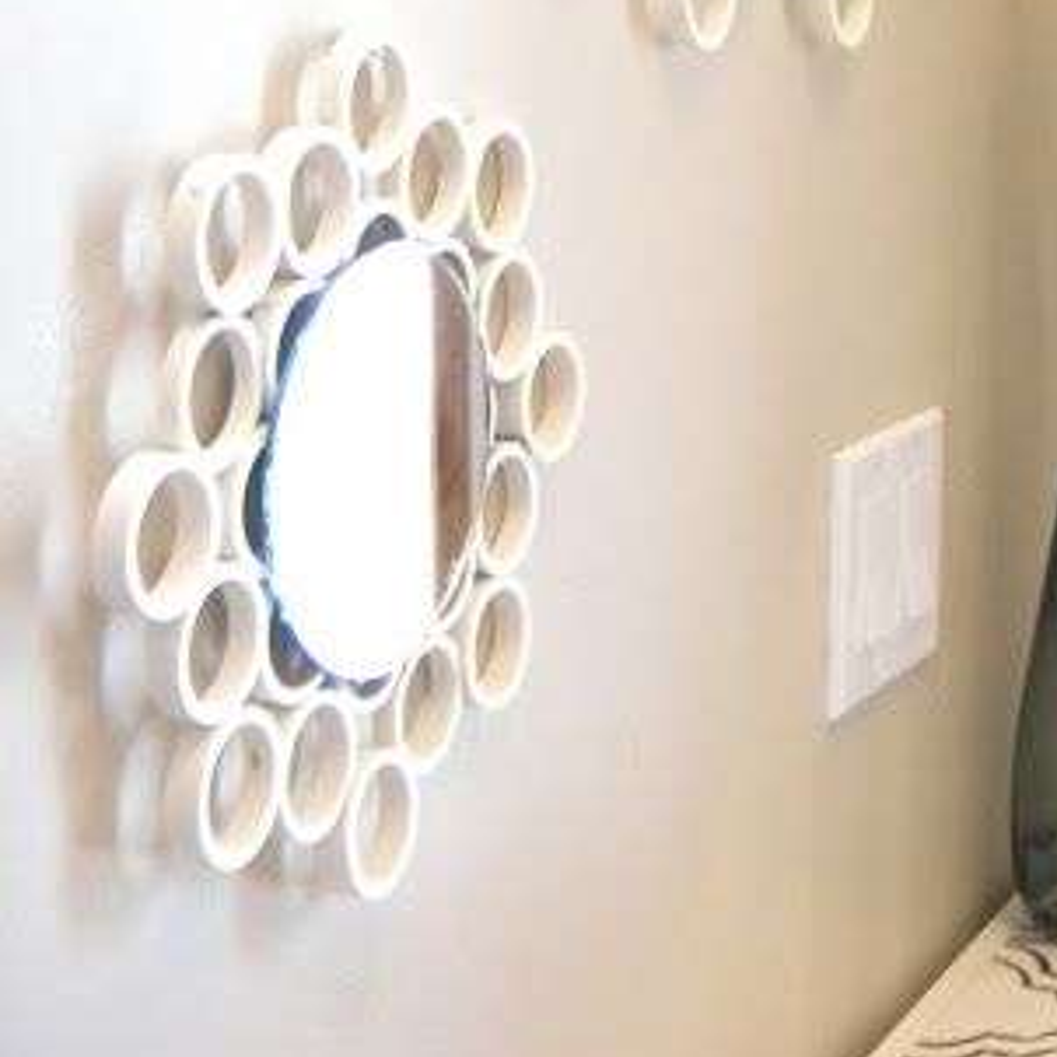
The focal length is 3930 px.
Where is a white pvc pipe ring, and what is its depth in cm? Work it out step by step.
Position in the image: (225, 789)
Edges: (208, 866), (250, 708)
Size in pixels = √((250 - 208)² + (866 - 708)²) = 163 px
Real size ≈ 4.7 cm
Depth = focal length × real size / size in pixels = 3930 × 4.7 / 163 = 113.3 cm
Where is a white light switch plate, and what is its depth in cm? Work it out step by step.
Position in the image: (883, 558)
Edges: (841, 715), (908, 418)
Size in pixels = √((908 - 841)² + (715 - 418)²) = 304 px
Real size ≈ 11.8 cm
Depth = focal length × real size / size in pixels = 3930 × 11.8 / 304 = 152.5 cm
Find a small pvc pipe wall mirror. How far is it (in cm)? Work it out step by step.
Position in the image: (337, 470)
Edges: (288, 855), (393, 50)
Size in pixels = √((393 - 288)² + (855 - 50)²) = 812 px
Real size ≈ 23.9 cm
Depth = focal length × real size / size in pixels = 3930 × 23.9 / 812 = 115.7 cm
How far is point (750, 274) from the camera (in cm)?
141.1
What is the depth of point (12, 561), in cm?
105.7
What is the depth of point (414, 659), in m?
1.19
